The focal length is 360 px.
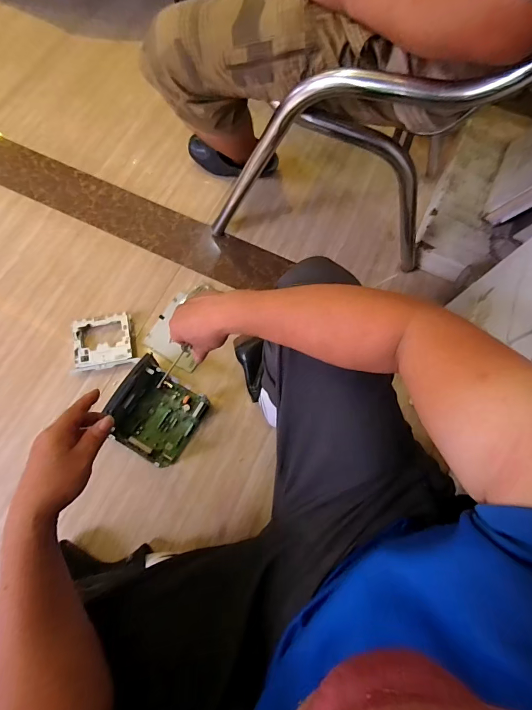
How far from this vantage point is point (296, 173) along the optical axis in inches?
44.96

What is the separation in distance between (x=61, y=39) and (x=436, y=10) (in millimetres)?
1448

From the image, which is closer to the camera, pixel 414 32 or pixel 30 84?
pixel 414 32

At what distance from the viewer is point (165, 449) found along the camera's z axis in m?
0.848

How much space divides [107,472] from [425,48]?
97.9cm

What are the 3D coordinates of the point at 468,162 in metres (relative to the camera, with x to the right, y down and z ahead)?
(0.594, -0.563, 1.053)

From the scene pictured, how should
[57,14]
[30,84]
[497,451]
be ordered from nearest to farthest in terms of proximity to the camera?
[497,451] < [30,84] < [57,14]

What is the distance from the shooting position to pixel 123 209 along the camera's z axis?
1075 mm

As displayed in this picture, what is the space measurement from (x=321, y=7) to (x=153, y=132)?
77.8 cm

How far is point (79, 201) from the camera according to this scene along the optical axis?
1.084m

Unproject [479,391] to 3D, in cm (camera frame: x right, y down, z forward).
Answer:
(15.7, 2.7, 26.5)

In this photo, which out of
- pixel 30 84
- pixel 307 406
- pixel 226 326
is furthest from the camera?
pixel 30 84

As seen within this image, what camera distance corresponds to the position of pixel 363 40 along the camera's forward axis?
0.558 metres

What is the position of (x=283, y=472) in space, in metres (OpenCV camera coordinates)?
(0.027, 0.176, 0.539)

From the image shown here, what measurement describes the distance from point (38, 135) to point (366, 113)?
1.097 m

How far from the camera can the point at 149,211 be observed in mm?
1073

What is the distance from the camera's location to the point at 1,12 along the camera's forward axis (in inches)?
53.29

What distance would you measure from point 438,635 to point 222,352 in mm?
766

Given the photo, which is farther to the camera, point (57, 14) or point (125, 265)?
point (57, 14)

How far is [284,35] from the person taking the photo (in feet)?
1.826

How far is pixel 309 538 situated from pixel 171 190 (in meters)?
1.036

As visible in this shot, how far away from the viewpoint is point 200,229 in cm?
106.1

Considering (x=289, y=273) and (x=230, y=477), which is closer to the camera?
(x=289, y=273)
